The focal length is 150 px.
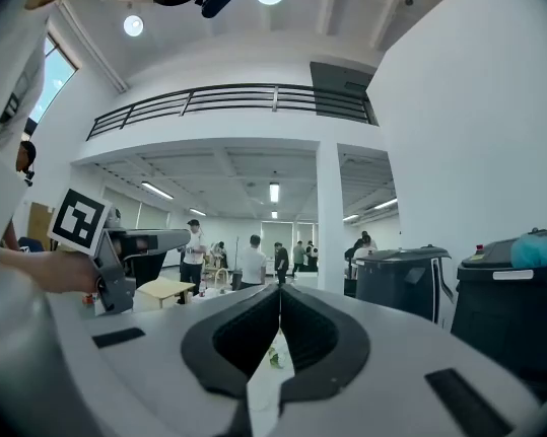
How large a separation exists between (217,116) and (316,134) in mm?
1334

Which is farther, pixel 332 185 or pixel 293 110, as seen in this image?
pixel 293 110

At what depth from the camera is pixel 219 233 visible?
5518 millimetres

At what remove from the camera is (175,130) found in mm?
1737

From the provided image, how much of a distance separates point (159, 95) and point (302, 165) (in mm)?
3127

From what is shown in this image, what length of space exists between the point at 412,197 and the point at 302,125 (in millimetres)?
1559

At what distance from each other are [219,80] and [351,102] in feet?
8.144

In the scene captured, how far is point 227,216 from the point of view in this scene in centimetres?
564.0

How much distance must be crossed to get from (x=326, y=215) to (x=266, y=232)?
4.119 meters

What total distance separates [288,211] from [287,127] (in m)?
3.908

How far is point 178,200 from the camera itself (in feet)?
16.275

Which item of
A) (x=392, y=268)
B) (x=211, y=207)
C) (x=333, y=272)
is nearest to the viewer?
(x=392, y=268)

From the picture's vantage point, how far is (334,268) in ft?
4.605

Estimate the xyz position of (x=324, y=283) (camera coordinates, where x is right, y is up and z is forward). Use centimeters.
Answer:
(48.3, -63.2, 138.8)

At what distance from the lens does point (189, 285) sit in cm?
199.3

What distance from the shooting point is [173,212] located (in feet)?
17.631

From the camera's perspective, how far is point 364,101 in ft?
6.647

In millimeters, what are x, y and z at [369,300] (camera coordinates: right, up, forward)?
(644, -568, 874)

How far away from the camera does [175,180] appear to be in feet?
11.628

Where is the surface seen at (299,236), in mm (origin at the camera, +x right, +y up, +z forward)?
(978, -687, 5649)

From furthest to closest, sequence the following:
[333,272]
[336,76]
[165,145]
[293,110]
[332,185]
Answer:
[336,76] > [293,110] > [165,145] > [332,185] > [333,272]

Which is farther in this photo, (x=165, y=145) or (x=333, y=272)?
(x=165, y=145)
